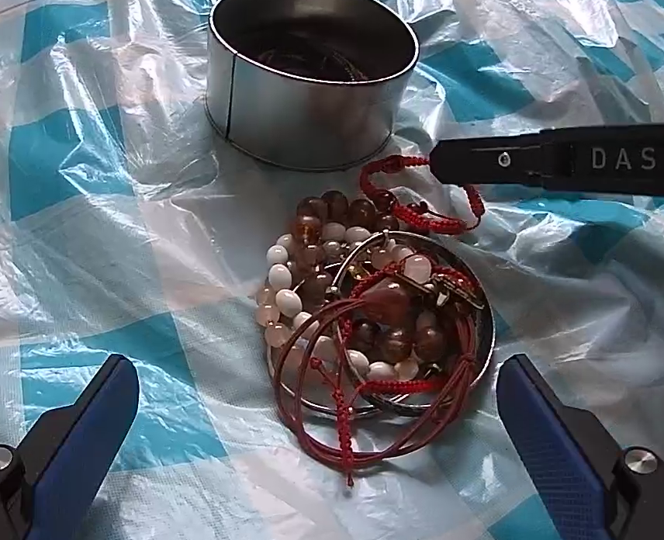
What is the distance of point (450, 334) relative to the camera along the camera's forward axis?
0.158 meters

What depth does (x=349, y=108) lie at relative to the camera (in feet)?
0.614

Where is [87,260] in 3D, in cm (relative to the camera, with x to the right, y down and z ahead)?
(-8.9, -0.2, 15.9)

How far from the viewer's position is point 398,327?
15.8 centimetres

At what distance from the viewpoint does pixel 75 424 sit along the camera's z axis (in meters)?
0.083

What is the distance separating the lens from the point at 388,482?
0.433 feet

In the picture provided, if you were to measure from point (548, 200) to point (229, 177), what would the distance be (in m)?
0.155

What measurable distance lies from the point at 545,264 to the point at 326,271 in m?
0.093

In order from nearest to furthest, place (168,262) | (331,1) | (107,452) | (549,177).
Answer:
(107,452) → (549,177) → (168,262) → (331,1)

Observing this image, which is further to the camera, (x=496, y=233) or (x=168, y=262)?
(x=496, y=233)

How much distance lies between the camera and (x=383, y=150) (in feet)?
0.748

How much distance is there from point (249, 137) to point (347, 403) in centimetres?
12.2

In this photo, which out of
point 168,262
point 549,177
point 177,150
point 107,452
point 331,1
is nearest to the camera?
point 107,452

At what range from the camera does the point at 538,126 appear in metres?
0.239

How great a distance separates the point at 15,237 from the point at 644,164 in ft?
0.688

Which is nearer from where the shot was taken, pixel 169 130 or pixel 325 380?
pixel 325 380

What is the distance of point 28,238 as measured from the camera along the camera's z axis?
15.7 cm

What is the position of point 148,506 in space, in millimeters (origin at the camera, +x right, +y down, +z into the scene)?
(-46, 62, 106)

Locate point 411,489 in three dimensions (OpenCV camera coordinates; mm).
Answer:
(24, 66, 131)

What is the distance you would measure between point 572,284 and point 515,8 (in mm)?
205

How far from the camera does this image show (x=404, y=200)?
0.206 m

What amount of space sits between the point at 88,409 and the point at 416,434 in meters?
0.096

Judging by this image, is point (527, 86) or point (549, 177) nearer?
point (549, 177)
